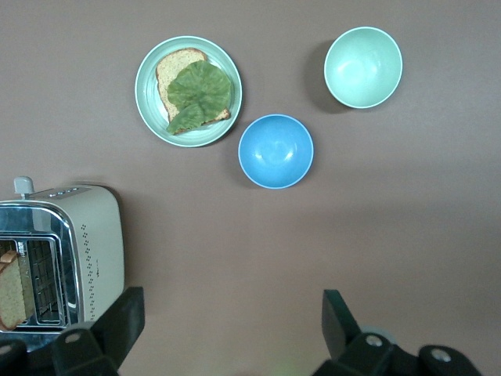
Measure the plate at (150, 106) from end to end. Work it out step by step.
Real size ≈ 20.0 cm
Edges: (188, 36), (188, 146)
Size in pixels = 146 - 36 = 110 px
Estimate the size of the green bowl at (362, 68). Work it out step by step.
Real size ≈ 13.7 cm
Edges: (363, 27), (363, 107)
Size in pixels = 107 - 27 = 80 px
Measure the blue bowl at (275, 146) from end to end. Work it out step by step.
Real size ≈ 13.7 cm
Edges: (249, 178), (302, 125)
Size in pixels = sqrt((302 - 249)^2 + (178 - 125)^2) = 75 px
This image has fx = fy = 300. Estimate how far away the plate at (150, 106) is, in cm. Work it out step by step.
Distance = focal length * real size / size in pixels = 300 * 20.0 / 110 = 54.5 cm
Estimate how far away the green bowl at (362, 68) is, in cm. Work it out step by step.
Distance = focal length * real size / size in pixels = 300 * 13.7 / 80 = 51.4 cm
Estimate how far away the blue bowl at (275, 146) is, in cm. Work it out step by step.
Distance = focal length * real size / size in pixels = 300 * 13.7 / 75 = 54.8 cm
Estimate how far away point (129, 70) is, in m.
0.579
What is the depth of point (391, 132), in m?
0.595
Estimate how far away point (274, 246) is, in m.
0.637
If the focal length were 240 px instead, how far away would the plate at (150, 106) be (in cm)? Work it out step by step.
Distance = focal length * real size / size in pixels = 240 * 20.0 / 110 = 43.6 cm
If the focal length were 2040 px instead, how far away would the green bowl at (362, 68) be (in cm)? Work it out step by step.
Distance = focal length * real size / size in pixels = 2040 * 13.7 / 80 = 349.4 cm
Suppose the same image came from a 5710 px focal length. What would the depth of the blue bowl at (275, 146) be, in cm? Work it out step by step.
Distance = focal length * real size / size in pixels = 5710 * 13.7 / 75 = 1043.0 cm
